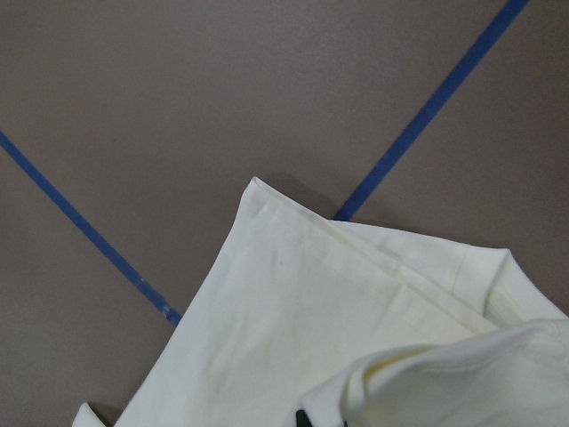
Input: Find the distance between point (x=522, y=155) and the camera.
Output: 0.219 m
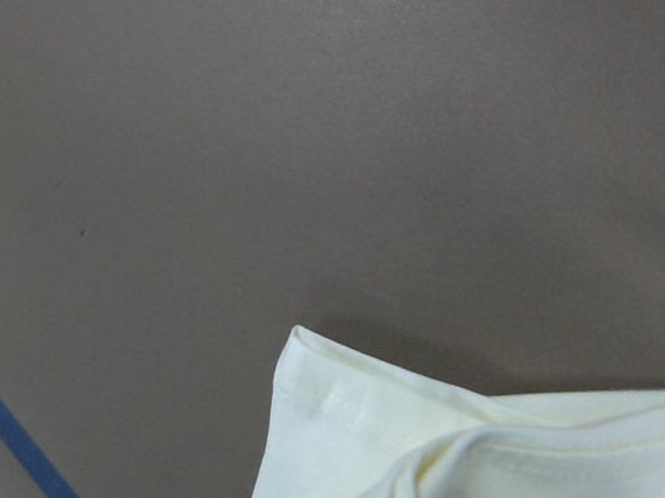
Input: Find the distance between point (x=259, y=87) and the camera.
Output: 0.211 m
